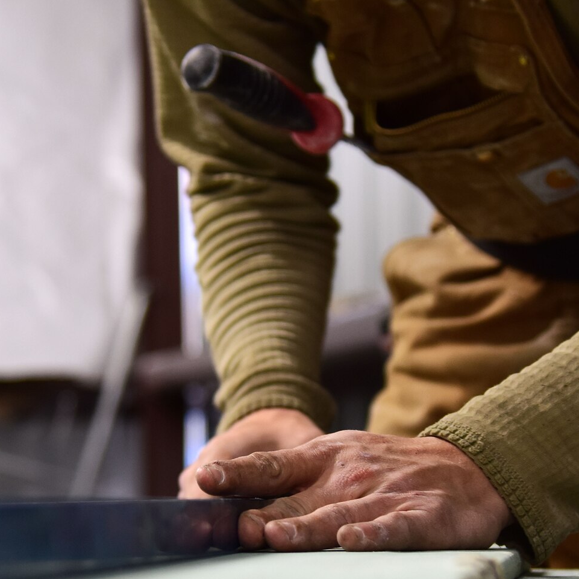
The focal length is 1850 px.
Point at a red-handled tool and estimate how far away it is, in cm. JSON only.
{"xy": [264, 96], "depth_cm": 137.6}
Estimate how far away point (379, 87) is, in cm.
146.5
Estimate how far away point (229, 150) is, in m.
1.560
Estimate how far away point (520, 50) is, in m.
1.358
